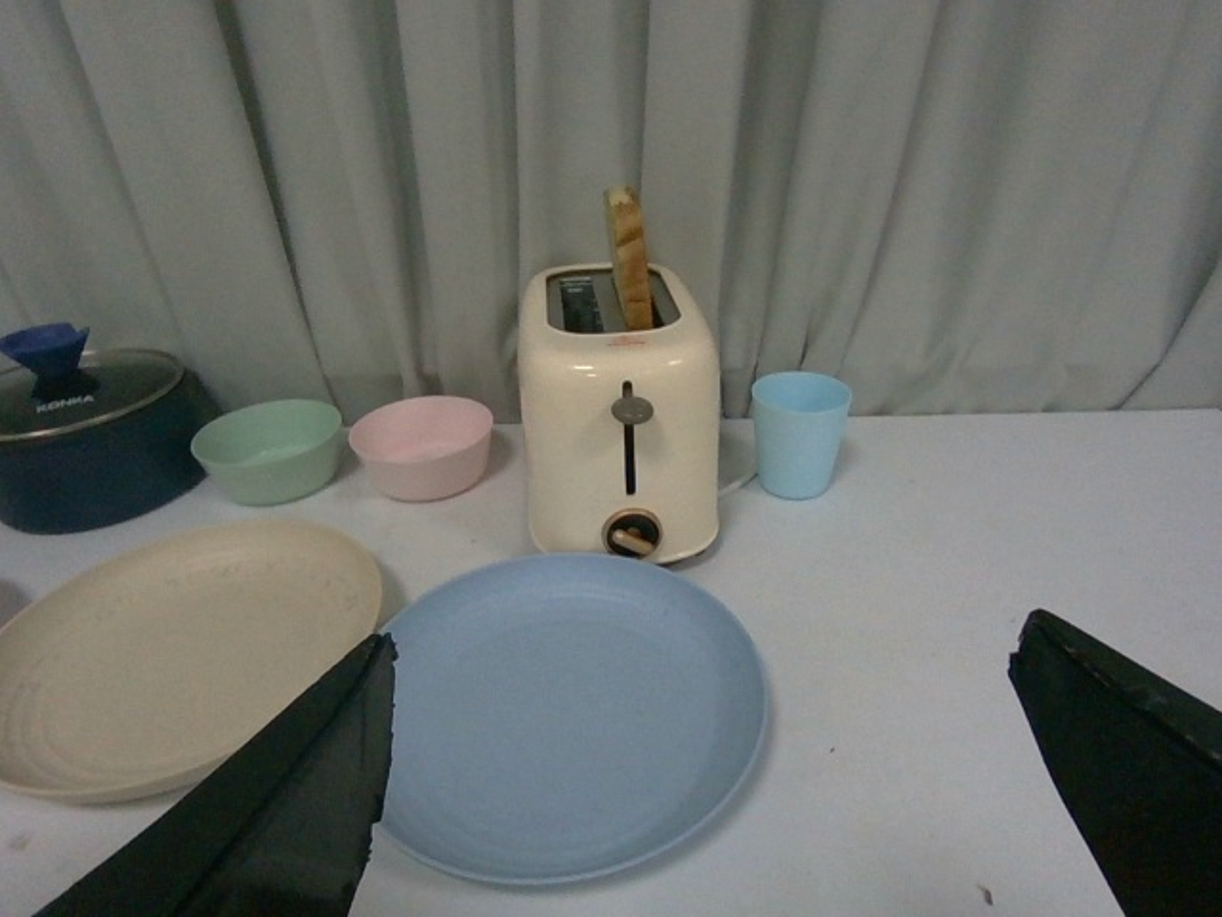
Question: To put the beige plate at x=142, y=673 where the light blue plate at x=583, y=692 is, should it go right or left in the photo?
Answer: Right

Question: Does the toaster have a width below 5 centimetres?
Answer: No

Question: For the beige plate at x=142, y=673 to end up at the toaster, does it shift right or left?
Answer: Right

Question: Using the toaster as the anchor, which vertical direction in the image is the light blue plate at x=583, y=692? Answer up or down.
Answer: Down

